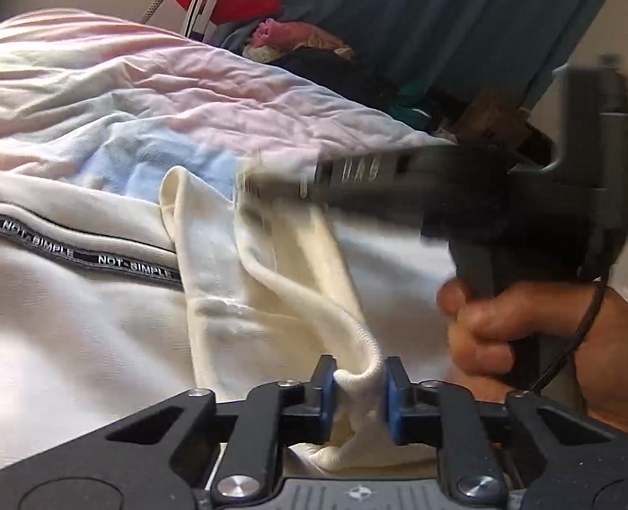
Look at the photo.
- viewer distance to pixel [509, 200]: 0.163 metres
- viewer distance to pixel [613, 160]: 0.137 metres
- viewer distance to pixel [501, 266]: 0.183 metres
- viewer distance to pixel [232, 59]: 0.620 metres
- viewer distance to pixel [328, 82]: 1.178 metres
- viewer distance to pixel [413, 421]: 0.094 metres
